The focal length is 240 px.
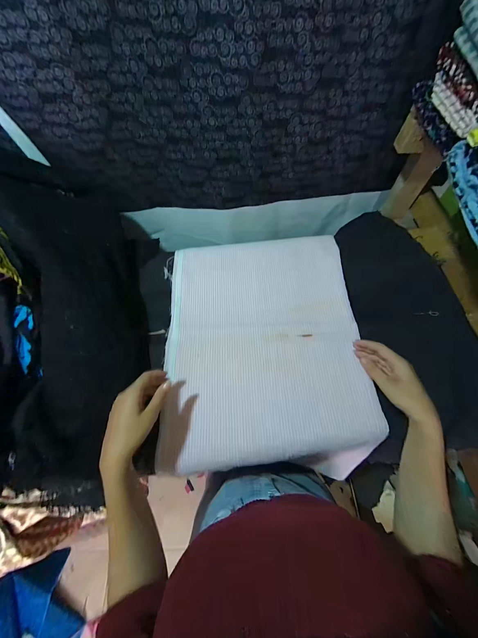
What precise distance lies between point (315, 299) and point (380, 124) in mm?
428

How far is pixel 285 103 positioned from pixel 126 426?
2.168 ft

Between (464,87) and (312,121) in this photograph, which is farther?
(312,121)

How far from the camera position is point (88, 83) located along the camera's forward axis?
45.4cm

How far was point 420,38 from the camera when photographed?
424mm

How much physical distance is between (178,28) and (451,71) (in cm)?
43.4

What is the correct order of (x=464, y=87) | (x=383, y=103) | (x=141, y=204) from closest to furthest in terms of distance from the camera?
(x=464, y=87) < (x=383, y=103) < (x=141, y=204)

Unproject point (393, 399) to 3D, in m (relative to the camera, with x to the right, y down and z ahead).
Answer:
(0.230, 0.121, 0.358)

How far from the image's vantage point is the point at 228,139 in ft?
1.78

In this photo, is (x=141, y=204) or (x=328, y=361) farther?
(x=141, y=204)

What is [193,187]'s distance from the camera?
2.128 ft

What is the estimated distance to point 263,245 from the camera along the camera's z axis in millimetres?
635

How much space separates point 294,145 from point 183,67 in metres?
0.27

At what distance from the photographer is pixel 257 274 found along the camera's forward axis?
1.879 ft

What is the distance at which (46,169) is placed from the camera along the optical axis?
57.8 centimetres

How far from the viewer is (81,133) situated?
0.52 m

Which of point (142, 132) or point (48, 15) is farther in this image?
point (142, 132)

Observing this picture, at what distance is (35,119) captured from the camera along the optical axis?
19.42 inches

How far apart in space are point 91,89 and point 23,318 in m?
0.45

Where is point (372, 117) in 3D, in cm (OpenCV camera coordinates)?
(29.6, -44.6, 53.1)

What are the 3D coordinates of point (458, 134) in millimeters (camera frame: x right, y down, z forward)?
(327, -274, 357)

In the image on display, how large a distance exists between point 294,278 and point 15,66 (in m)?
0.63

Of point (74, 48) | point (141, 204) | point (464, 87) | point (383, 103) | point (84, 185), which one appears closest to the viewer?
point (464, 87)
